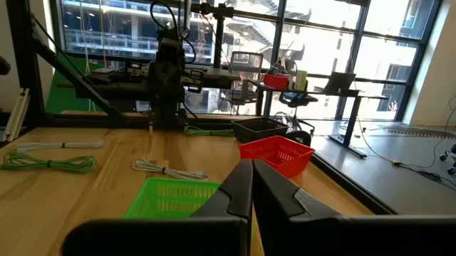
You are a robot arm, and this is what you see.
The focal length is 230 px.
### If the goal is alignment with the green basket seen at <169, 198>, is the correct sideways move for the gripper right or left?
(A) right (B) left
(B) left

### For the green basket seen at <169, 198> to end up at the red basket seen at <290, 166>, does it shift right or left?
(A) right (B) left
(A) right

